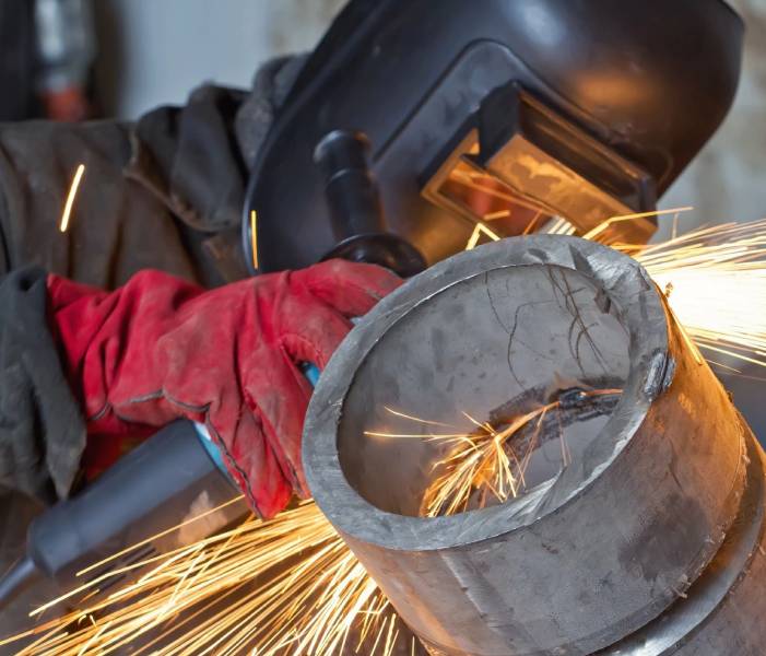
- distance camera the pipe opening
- 35.4in
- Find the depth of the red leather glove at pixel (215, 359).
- 40.4in
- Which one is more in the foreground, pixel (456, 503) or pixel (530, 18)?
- Pixel (456, 503)
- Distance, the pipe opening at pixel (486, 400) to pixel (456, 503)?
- 2.3in
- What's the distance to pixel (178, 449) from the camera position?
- 40.2in
